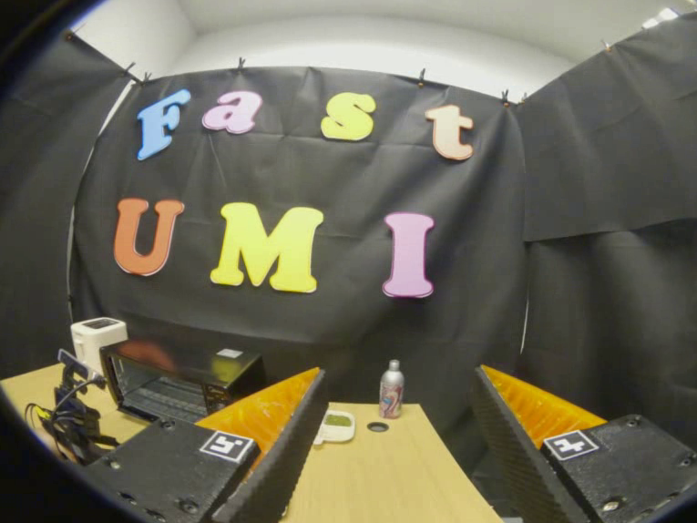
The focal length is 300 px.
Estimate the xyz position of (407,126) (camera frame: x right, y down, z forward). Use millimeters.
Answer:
(207, -583, 987)

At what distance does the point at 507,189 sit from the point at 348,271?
2.276 ft

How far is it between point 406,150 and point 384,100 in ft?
0.923

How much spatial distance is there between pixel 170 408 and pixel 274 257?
0.619 meters

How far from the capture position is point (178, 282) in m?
0.905

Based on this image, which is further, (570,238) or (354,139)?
(354,139)

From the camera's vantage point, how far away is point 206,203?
0.937m

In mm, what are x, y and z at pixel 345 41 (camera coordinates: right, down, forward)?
(-76, -1229, 1065)

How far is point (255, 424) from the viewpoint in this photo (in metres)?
0.094

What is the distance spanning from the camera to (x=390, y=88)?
3.278ft

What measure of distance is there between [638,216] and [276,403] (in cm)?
85.9

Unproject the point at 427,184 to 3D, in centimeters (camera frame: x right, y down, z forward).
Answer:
(27.5, -31.1, 97.9)

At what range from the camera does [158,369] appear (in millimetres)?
469

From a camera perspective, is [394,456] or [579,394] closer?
[394,456]

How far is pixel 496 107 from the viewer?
3.237 ft

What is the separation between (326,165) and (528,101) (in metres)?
0.913

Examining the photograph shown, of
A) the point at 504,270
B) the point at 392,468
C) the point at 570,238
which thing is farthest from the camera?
the point at 504,270

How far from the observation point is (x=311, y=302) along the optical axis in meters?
0.931

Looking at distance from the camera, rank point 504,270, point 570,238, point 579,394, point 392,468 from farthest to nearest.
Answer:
point 504,270
point 570,238
point 579,394
point 392,468

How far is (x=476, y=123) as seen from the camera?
97.9 centimetres

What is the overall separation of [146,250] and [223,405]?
0.742m

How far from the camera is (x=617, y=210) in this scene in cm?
53.2
